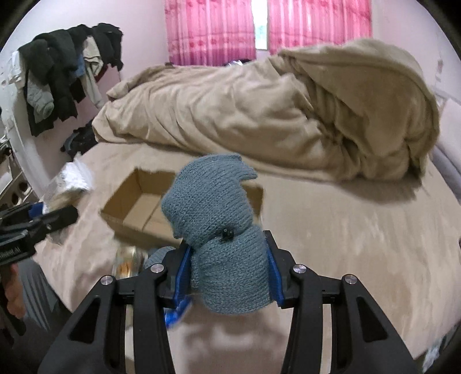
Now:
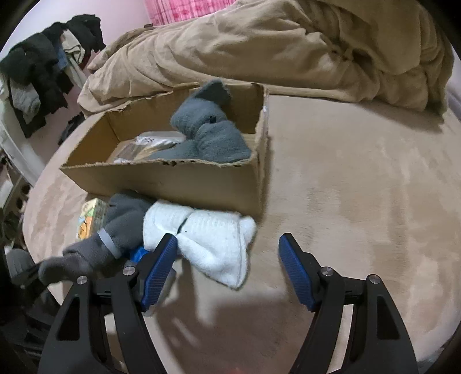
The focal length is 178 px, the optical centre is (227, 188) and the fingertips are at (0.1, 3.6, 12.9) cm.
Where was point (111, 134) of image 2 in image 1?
[136, 186]
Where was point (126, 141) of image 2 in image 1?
[149, 195]
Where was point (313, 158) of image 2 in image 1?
[289, 238]
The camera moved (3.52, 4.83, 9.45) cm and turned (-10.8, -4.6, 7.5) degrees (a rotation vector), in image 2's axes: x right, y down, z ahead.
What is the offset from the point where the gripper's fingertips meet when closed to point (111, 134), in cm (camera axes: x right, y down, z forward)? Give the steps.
Same point in image 1: (136, 186)
Lens distortion: too large to triangulate
Estimated depth ≈ 24.1 cm
Right of the camera ≈ -19.6 cm
Down from the camera ≈ -9.0 cm
Offset = (right, down, depth) − fingertips = (-19.6, -9.0, 24.1) − (0.1, 3.6, 12.9) = (-19.7, -12.6, 11.2) cm
Between the fingers? no
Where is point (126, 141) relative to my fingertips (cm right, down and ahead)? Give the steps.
Same point in image 1: (149, 195)
Lens distortion: too large to triangulate
Estimated depth ≈ 25.7 cm
Right of the camera ≈ -17.2 cm
Down from the camera ≈ -7.9 cm
Offset = (right, down, depth) − fingertips = (-17.2, -7.9, 25.7) − (0.1, 3.6, 12.9) = (-17.3, -11.5, 12.8) cm
Between the fingers? no
